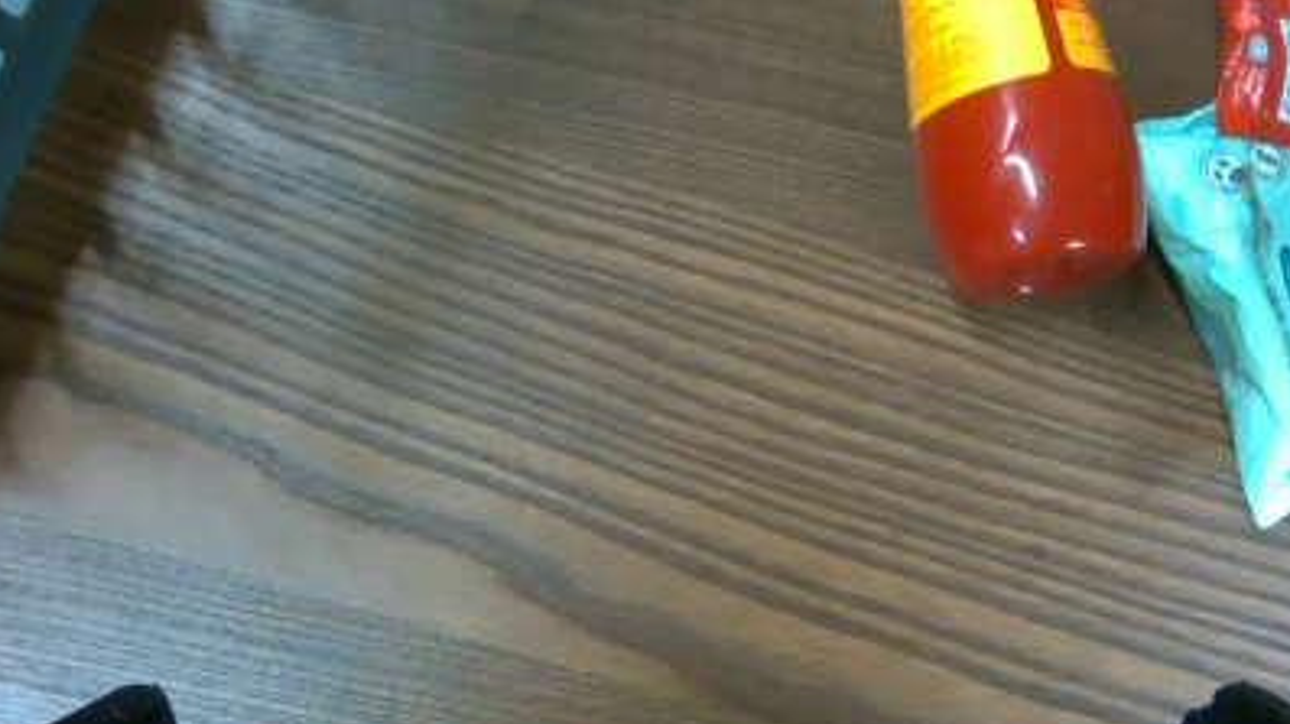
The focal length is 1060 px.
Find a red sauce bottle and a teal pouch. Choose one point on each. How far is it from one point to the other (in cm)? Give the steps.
Red sauce bottle: at (1025, 128), depth ≈ 28.4 cm
Teal pouch: at (1268, 222), depth ≈ 31.2 cm
Difference in the image plane ≈ 8.5 cm
Depth difference = 31.2 - 28.4 = 2.8 cm
Straight-line distance = sqrt(difference in the image plane^2 + depth difference^2) = sqrt(8.5^2 + 2.8^2) = 8.9 cm
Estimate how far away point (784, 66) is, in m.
0.34
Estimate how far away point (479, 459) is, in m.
0.33
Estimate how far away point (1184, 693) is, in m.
0.33
